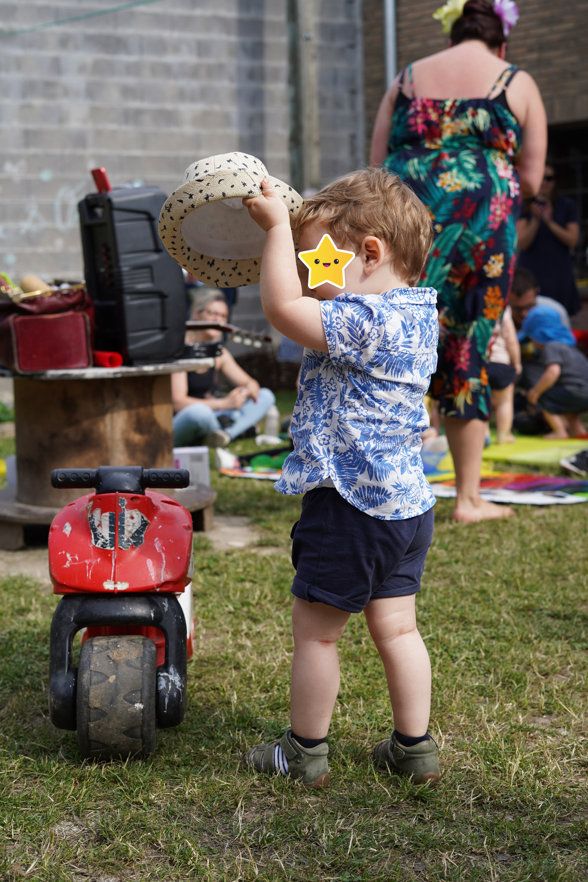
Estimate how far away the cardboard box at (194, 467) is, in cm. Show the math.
Opposite edges: (191, 446), (191, 484)
Actual size: about 18.9 cm
Apparent size = 484 - 446 = 38 px
Focal length: about 870 px
Depth = focal length * actual size / apparent size = 870 * 18.9 / 38 = 432.7 cm
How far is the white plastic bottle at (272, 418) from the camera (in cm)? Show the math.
Opposite edges: (274, 404), (273, 435)
Actual size: about 23.7 cm
Apparent size = sqrt((274 - 273)^2 + (435 - 404)^2) = 31 px
Depth = focal length * actual size / apparent size = 870 * 23.7 / 31 = 665.1 cm
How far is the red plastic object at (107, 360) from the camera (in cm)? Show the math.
Opposite edges: (92, 358), (123, 360)
Actual size: about 12.2 cm
Apparent size = sqrt((123 - 92)^2 + (360 - 358)^2) = 31 px
Depth = focal length * actual size / apparent size = 870 * 12.2 / 31 = 342.4 cm
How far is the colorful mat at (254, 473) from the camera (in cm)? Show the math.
Opposite edges: (218, 470), (280, 475)
Actual size: about 36.6 cm
Apparent size = sqrt((280 - 218)^2 + (475 - 470)^2) = 62 px
Depth = focal length * actual size / apparent size = 870 * 36.6 / 62 = 513.6 cm
